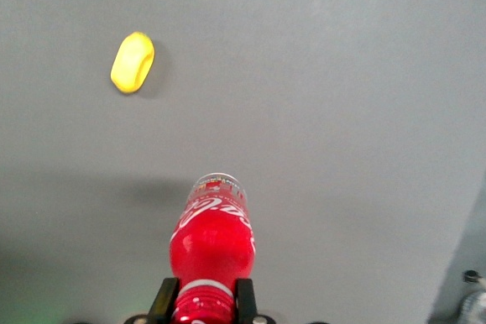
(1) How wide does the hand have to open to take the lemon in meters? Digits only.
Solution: 0.052
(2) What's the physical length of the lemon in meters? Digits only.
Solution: 0.085
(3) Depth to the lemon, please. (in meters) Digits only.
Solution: 0.433
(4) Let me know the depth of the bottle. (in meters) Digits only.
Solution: 0.148
